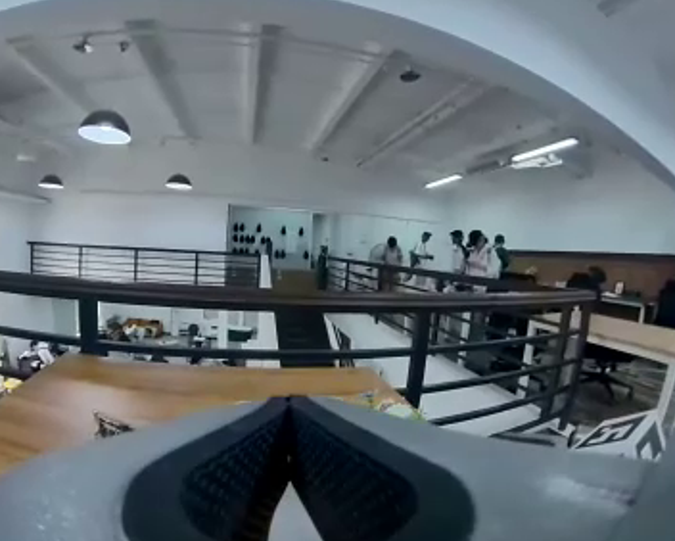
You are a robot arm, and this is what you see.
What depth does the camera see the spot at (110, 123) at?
About 79.6 inches from the camera.
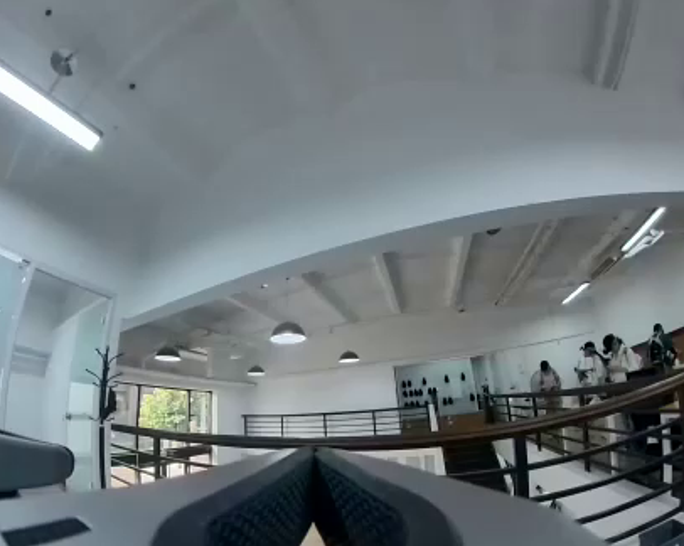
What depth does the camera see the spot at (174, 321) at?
About 225.5 inches from the camera.
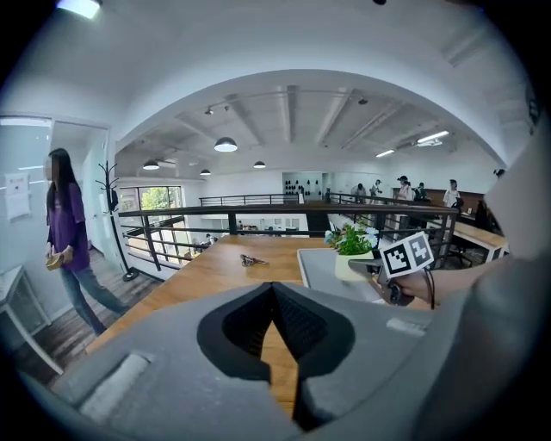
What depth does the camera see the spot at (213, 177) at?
About 288.0 inches from the camera.
